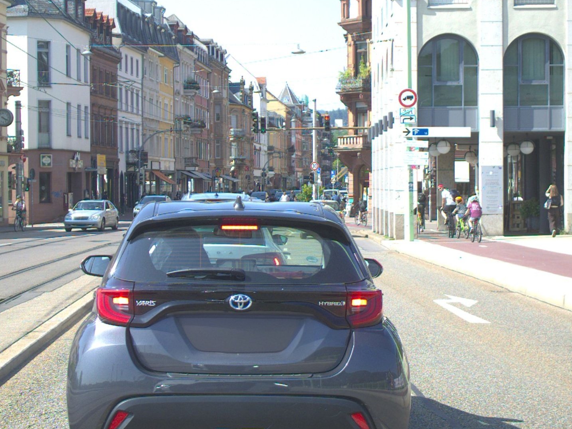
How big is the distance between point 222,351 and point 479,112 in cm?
4003

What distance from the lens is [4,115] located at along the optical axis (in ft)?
236

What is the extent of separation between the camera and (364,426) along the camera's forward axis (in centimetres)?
665

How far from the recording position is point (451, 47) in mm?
48991

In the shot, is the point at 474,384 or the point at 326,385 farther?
the point at 474,384

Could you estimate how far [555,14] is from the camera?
4566cm

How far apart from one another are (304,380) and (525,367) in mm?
6299

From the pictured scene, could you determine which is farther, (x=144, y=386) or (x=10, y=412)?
(x=10, y=412)

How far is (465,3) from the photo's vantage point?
4588cm

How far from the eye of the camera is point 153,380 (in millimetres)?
6638

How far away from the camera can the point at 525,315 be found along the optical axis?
1833 cm

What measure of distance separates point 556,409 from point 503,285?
553 inches

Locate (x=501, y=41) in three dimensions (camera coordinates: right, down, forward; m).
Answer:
(7.14, -5.68, 45.68)

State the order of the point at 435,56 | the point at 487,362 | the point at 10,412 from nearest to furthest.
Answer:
1. the point at 10,412
2. the point at 487,362
3. the point at 435,56

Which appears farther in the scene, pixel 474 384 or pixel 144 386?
pixel 474 384

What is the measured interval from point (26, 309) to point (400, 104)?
117ft

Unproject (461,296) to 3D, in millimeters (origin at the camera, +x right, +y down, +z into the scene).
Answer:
(2731, 1263, 21449)

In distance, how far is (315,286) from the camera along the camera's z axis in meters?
6.62

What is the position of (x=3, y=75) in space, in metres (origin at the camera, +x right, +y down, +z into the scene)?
(-14.89, -7.26, 71.92)

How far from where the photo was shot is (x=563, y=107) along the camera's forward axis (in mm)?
45934

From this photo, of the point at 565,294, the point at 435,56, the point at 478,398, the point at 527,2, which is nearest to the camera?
the point at 478,398

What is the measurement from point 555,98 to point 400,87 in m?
7.24

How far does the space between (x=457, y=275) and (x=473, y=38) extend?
20.9m
